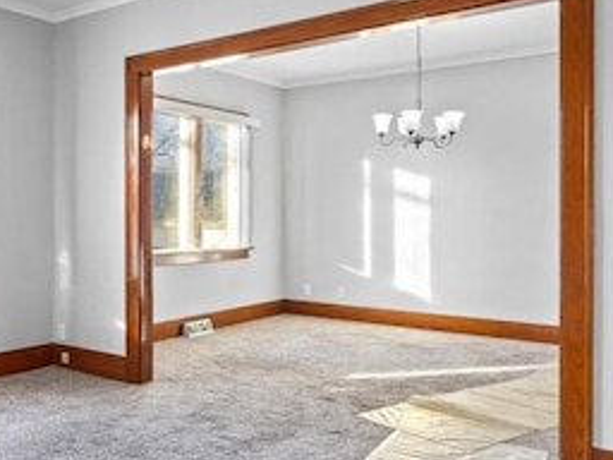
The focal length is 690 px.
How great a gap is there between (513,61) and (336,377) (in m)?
3.88

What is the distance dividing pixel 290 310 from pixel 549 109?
11.3ft

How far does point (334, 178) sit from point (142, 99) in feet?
12.4

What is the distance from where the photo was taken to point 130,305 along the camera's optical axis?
4910mm

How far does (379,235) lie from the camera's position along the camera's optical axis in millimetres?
8087

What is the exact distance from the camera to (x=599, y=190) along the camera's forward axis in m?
3.46

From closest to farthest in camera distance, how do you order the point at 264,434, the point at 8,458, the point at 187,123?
the point at 8,458
the point at 264,434
the point at 187,123

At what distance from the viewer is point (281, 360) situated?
5913 millimetres

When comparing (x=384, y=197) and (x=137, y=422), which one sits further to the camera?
(x=384, y=197)

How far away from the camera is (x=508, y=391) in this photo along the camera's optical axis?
5.21 meters

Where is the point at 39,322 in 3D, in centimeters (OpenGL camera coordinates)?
(-207, -73, -508)

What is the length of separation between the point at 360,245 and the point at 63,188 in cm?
390

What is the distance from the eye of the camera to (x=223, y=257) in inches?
293

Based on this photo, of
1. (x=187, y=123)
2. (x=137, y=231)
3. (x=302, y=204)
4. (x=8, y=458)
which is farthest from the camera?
(x=302, y=204)

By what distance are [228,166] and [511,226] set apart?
2.86 meters

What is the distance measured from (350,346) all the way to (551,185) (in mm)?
2425

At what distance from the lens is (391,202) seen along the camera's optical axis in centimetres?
804

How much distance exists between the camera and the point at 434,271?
7799mm

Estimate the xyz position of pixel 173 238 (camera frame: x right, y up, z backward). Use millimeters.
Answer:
(-1385, -88, -7062)

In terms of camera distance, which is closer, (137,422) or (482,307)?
(137,422)

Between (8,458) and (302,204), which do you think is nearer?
(8,458)

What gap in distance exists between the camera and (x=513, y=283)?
24.4 ft

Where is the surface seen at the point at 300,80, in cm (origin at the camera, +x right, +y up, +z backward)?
(-12, 174, -827)
